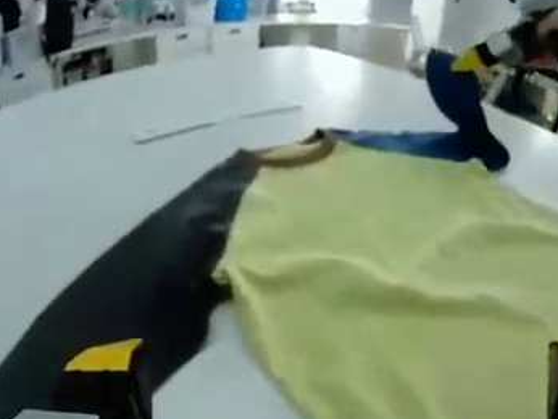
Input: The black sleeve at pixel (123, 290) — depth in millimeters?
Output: 241 mm
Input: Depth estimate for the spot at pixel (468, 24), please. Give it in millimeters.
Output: 3519 mm
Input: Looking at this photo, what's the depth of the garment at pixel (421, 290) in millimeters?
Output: 237 mm
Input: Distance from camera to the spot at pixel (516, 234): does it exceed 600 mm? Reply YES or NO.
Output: NO
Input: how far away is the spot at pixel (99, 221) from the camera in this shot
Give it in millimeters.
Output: 320 mm
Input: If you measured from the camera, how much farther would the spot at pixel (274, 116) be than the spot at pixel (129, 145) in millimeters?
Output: 83 mm
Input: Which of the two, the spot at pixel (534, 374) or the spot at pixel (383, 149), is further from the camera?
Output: the spot at pixel (383, 149)
